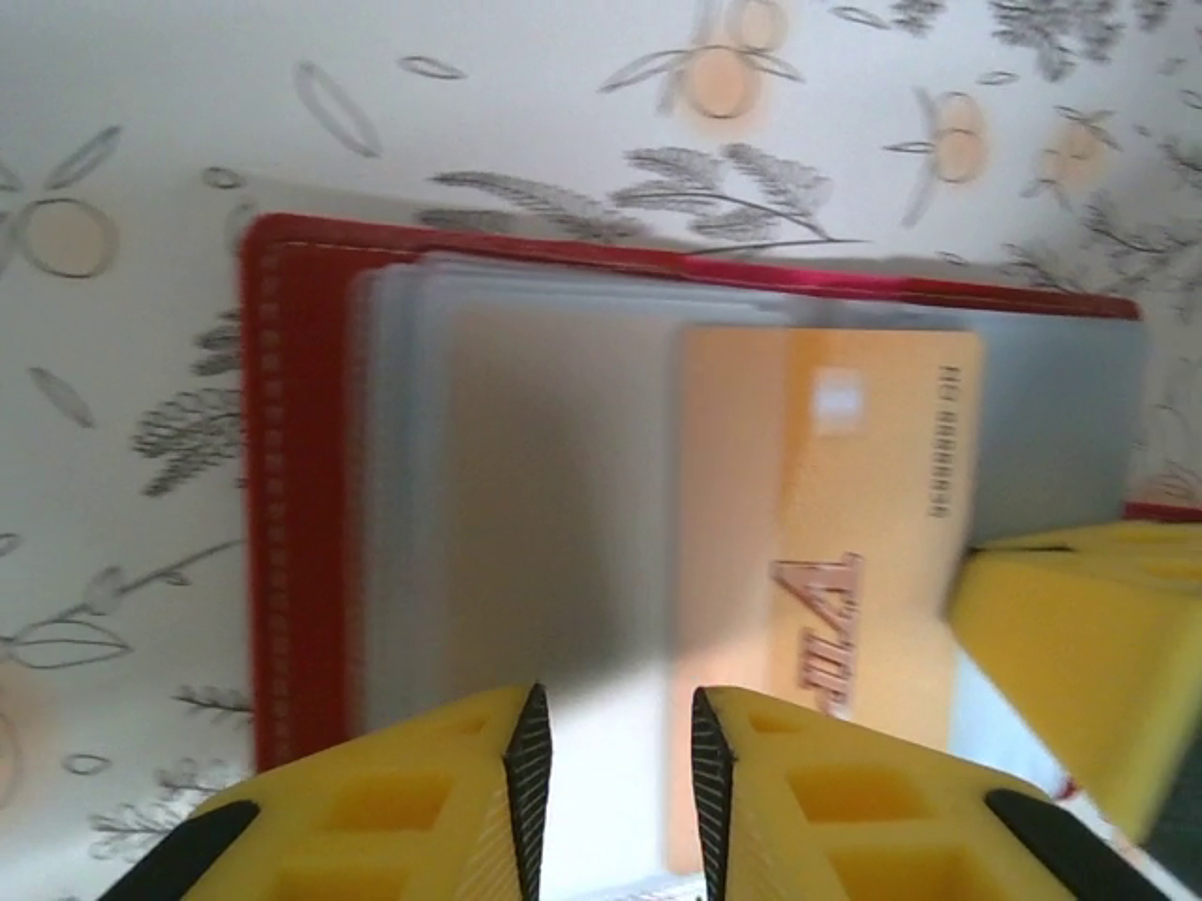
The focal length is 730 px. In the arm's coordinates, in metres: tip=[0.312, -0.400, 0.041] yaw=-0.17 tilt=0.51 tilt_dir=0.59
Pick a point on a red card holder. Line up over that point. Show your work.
Red card holder: at (303, 261)
Spot straight below the gripper: (588, 681)
Error right in the picture: about -0.035 m
Error up in the picture: about 0.058 m
Picture right, in the arm's axes = (cos(yaw), sin(yaw)) = (cos(-0.17), sin(-0.17)) = (0.986, -0.169)
Picture up, in the arm's axes = (-sin(yaw), cos(yaw)) = (0.169, 0.986)
Move = error right * picture right + error up * picture up = -0.035 * (0.986, -0.169) + 0.058 * (0.169, 0.986) = (-0.025, 0.063) m
New position = tip + move = (0.312, -0.400) + (-0.025, 0.063) = (0.287, -0.337) m
Distance to move = sqrt((-0.025)^2 + 0.063^2) = 0.068 m
Lined up before moving (within 0.02 m)? 0.068 >= 0.02, so no
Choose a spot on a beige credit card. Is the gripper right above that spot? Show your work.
Beige credit card: at (829, 440)
Spot straight below the gripper: (588, 681)
Error right in the picture: about 0.038 m
Error up in the picture: about 0.033 m
Picture right, in the arm's axes = (cos(yaw), sin(yaw)) = (cos(-0.17), sin(-0.17)) = (0.986, -0.169)
Picture up, in the arm's axes = (-sin(yaw), cos(yaw)) = (0.169, 0.986)
Move = error right * picture right + error up * picture up = 0.038 * (0.986, -0.169) + 0.033 * (0.169, 0.986) = (0.043, 0.026) m
New position = tip + move = (0.312, -0.400) + (0.043, 0.026) = (0.355, -0.374) m
Distance to move = sqrt(0.043^2 + 0.026^2) = 0.050 m
Lined up (within 0.02 m)? 0.050 >= 0.02, so no
